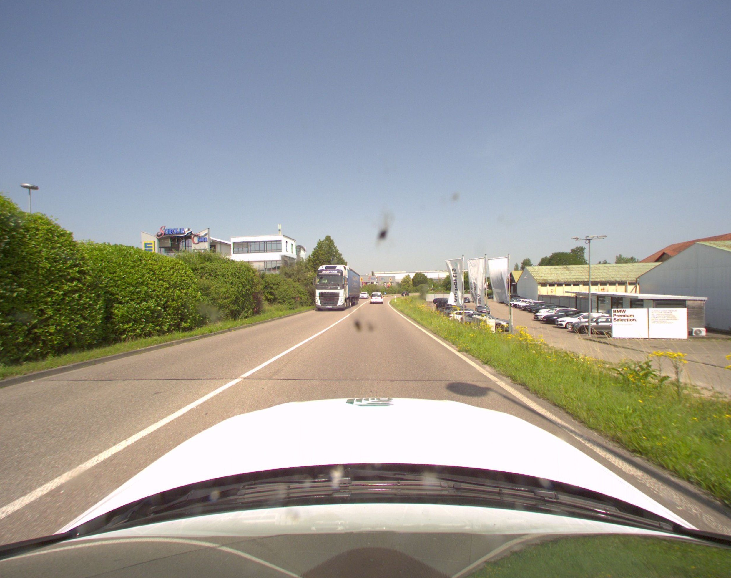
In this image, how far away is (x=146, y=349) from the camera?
8.04 m

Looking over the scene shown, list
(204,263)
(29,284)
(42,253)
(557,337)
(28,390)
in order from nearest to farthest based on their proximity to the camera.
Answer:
(28,390), (29,284), (42,253), (204,263), (557,337)

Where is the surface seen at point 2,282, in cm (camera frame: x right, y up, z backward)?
(-712, 13, -559)

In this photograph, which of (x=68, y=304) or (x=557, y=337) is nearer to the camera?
(x=68, y=304)

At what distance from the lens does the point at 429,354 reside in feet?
22.5

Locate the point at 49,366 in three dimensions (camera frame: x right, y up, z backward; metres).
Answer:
(-6.74, -1.64, -6.09)

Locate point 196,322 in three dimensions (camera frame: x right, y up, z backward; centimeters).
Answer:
(-662, -129, -1117)

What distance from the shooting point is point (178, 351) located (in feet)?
26.8

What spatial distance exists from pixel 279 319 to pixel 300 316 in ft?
6.79

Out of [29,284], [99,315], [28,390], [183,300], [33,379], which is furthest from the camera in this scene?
[183,300]

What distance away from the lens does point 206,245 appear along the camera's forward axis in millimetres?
59298

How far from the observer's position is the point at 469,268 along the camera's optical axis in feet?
72.5

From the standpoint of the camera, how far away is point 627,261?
5989 centimetres

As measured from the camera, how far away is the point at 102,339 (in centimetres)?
792

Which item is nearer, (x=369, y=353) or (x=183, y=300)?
(x=369, y=353)

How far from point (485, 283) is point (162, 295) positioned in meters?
19.4

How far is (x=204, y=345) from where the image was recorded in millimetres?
8997

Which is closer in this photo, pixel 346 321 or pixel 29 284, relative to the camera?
pixel 29 284

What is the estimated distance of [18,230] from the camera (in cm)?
609

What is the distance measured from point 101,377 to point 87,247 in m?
6.08

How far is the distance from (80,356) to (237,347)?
11.8ft

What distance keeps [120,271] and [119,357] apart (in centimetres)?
303

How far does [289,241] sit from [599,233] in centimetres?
5600
